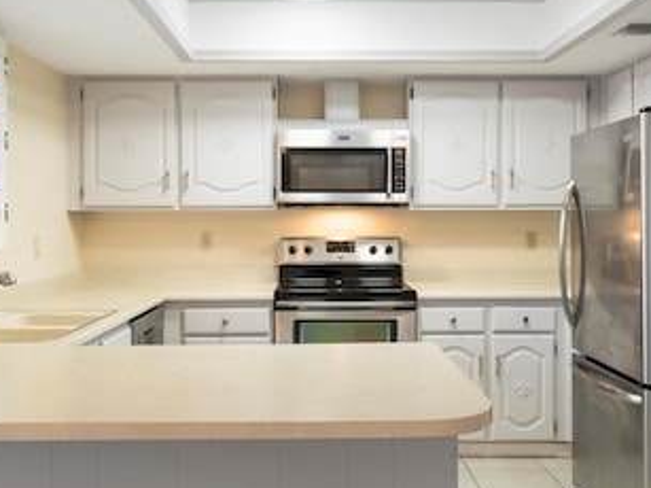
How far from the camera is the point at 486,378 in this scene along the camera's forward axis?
400 centimetres

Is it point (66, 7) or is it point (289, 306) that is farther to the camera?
point (289, 306)

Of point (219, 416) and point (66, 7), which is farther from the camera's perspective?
point (66, 7)

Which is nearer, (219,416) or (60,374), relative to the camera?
(219,416)

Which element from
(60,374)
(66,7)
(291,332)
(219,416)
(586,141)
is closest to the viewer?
(219,416)

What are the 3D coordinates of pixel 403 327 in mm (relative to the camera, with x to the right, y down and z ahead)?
(405, 433, 3934)

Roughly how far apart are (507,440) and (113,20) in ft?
9.37

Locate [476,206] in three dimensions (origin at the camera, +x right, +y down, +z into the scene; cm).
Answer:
(83, -21, 416)

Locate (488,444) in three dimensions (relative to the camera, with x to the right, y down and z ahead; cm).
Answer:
(86, 106, 405)

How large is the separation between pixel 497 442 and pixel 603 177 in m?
1.71

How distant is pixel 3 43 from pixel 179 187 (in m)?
1.32

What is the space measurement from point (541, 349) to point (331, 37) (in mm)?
1948

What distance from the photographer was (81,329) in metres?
2.67

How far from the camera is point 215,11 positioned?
141 inches

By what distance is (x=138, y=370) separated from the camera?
1.82 metres

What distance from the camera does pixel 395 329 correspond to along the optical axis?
3.93 meters

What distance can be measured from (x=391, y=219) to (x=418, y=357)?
2.54 meters

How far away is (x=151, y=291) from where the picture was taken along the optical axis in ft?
13.3

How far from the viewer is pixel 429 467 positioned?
1.54 metres

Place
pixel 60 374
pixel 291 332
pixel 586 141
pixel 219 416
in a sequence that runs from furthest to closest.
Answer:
pixel 291 332 > pixel 586 141 > pixel 60 374 > pixel 219 416

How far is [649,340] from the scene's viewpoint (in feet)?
8.75

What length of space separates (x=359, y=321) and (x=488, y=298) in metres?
0.70

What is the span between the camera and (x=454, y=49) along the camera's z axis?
3695mm
